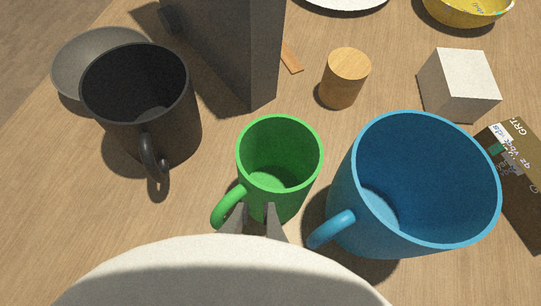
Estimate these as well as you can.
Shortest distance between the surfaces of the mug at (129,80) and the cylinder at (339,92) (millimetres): 146
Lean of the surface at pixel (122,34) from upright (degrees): 35
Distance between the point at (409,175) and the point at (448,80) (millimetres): 134
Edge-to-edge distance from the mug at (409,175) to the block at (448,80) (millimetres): 110
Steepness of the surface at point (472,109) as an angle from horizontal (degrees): 90
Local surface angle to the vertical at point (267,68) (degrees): 0
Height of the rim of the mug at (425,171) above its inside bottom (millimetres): 116
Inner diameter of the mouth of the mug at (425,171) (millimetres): 91
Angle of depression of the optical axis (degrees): 63
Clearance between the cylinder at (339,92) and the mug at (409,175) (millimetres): 87
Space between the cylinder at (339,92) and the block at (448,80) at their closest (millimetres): 86
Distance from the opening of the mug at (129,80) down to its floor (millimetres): 88
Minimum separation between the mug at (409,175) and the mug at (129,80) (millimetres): 133
